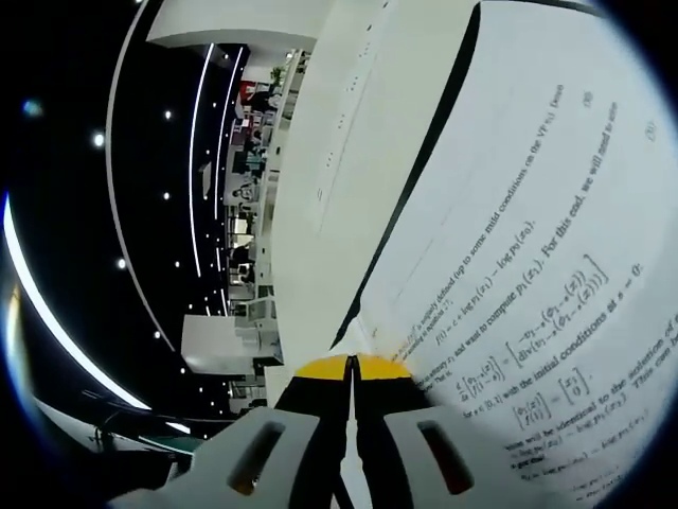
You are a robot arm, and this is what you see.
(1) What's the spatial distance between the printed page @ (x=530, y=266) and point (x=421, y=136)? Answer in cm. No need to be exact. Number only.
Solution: 8
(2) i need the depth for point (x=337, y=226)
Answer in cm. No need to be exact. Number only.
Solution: 20
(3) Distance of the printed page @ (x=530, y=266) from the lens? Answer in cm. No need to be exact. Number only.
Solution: 4
